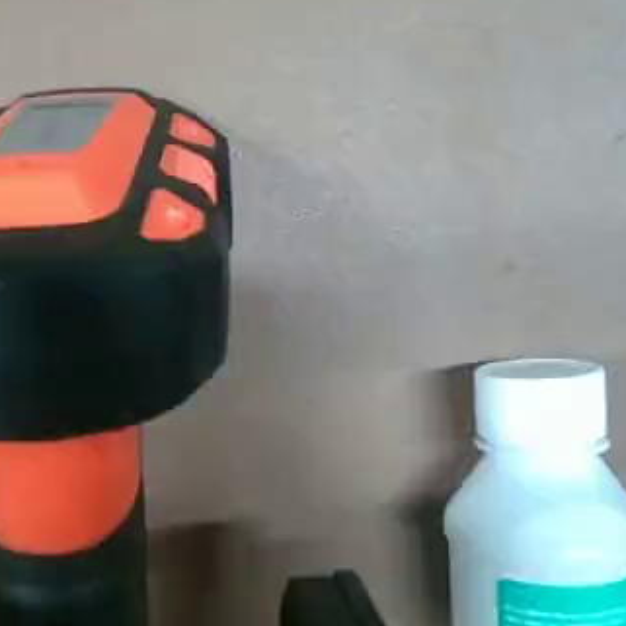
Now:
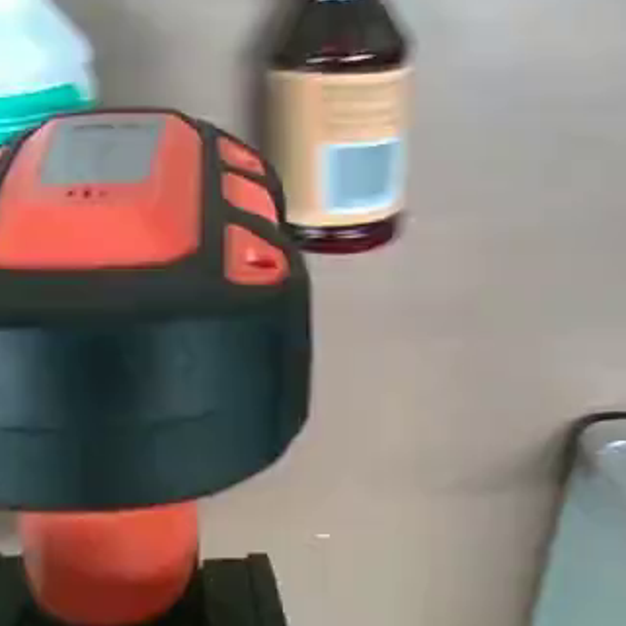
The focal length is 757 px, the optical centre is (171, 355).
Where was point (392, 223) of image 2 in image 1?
out of view
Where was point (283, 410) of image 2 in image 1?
on the gripper
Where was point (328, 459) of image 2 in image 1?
out of view
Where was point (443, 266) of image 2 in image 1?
out of view
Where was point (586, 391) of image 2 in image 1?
out of view
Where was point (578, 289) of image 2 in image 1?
out of view
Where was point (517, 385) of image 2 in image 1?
out of view
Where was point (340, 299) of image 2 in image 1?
out of view
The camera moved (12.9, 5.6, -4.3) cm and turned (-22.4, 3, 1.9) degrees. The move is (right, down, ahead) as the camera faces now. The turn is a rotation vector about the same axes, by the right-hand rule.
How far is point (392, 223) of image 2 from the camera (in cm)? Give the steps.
Match in image 1: out of view, so can't triangulate
Estimated depth ≈ 24.8 cm
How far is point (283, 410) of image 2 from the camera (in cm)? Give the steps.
Match in image 1: it moves with the camera, so can't triangulate
Estimated depth ≈ 9.1 cm
